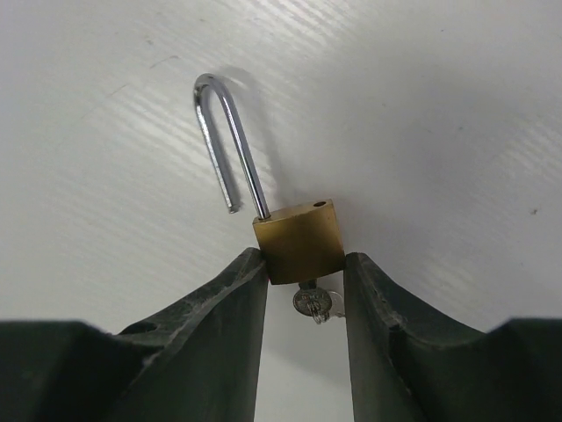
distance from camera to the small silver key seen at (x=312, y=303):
156 millimetres
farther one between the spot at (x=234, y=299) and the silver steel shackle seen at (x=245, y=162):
the silver steel shackle seen at (x=245, y=162)
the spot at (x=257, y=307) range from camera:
116 millimetres
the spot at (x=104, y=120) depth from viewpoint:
157 millimetres
